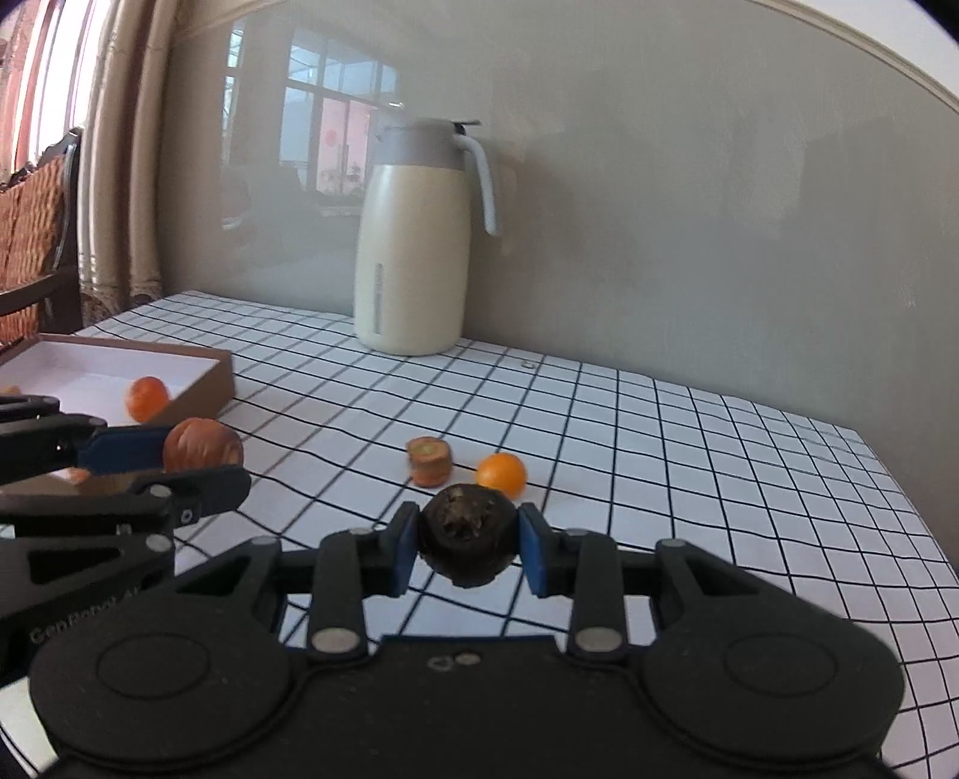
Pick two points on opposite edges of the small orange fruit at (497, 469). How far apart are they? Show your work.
True size ≈ 3.3 cm
Edge pixels: (481, 462), (526, 483)
Size in pixels = √((526 − 481)² + (483 − 462)²) = 50 px
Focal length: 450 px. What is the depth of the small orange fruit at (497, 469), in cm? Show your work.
Depth = focal length × true size ÷ size in pixels = 450 × 3.3 ÷ 50 = 29.7 cm
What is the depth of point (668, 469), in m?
0.36
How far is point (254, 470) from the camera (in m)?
0.30
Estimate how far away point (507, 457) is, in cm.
30.1
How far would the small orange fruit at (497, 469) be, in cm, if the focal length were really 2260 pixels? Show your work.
Depth = focal length × true size ÷ size in pixels = 2260 × 3.3 ÷ 50 = 149.2 cm
